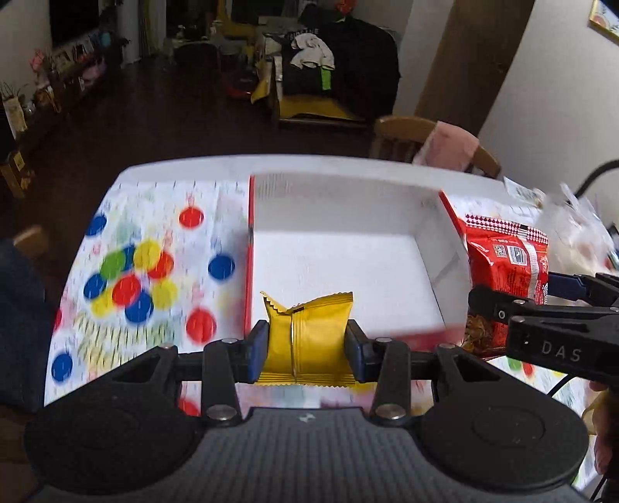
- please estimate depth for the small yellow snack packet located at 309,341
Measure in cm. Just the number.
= 14.2
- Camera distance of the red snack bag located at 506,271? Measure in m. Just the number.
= 0.157
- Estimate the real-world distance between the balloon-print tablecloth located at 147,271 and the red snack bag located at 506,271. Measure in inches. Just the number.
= 16.1
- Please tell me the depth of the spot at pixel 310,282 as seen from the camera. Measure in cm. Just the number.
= 39.4
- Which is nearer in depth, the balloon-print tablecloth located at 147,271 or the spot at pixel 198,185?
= balloon-print tablecloth located at 147,271
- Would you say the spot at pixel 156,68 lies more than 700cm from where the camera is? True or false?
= false
